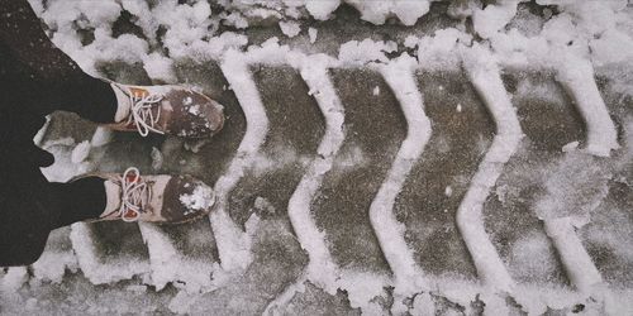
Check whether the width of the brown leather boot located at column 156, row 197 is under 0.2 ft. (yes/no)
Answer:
No
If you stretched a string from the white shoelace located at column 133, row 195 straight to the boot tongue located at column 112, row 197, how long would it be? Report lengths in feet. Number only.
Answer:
0.2
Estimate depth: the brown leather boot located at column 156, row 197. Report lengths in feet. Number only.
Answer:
4.9
